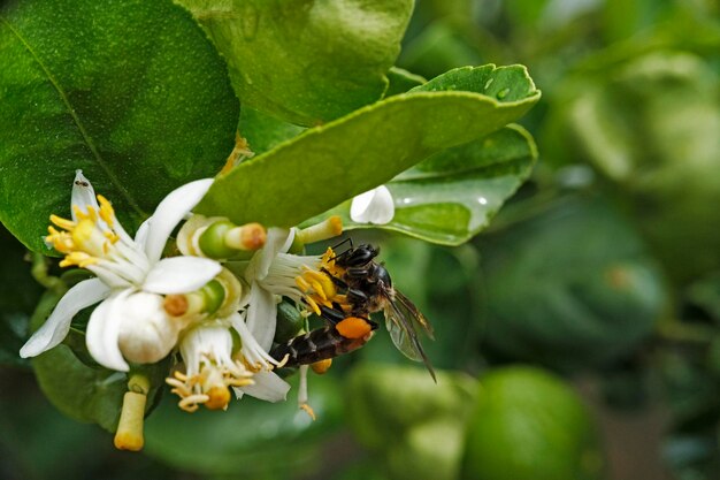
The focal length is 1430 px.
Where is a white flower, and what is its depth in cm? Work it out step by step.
Location: (119, 272)
Opposite edges: (24, 357), (199, 180)
Apparent size = sqrt((199 - 24)^2 + (357 - 180)^2) = 249 px
Actual size: about 2.4 cm
Distance = focal length * actual size / apparent size = 1430 * 2.4 / 249 = 13.8 cm
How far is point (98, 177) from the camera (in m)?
0.148
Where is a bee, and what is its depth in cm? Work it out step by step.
Location: (358, 312)
Opposite edges: (270, 352), (403, 295)
Apparent size = sqrt((403 - 270)^2 + (352 - 295)^2) = 145 px
Actual size: about 1.5 cm
Distance = focal length * actual size / apparent size = 1430 * 1.5 / 145 = 14.8 cm
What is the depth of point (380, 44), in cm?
14.1
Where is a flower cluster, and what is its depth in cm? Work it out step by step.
Location: (186, 295)
Opposite edges: (48, 246), (342, 302)
Apparent size = sqrt((342 - 48)^2 + (302 - 246)^2) = 299 px
Actual size: about 2.8 cm
Distance = focal length * actual size / apparent size = 1430 * 2.8 / 299 = 13.4 cm
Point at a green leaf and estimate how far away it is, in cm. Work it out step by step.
Location: (368, 146)
Opposite edges: (200, 211), (529, 80)
Apparent size = sqrt((529 - 200)^2 + (211 - 80)^2) = 354 px
Actual size: about 3.3 cm
Distance = focal length * actual size / apparent size = 1430 * 3.3 / 354 = 13.3 cm
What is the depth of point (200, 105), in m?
0.144
